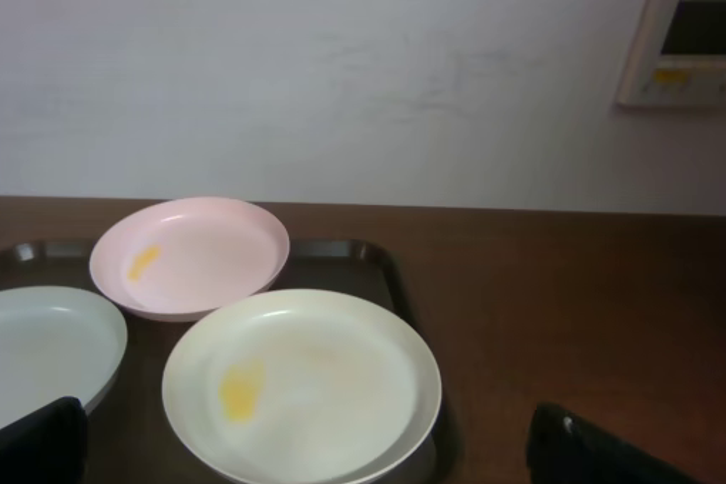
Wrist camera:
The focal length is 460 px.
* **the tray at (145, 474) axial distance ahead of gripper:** 12 cm
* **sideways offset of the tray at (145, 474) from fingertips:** left 9 cm
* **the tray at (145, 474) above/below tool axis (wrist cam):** down 16 cm
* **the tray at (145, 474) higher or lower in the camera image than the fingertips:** lower
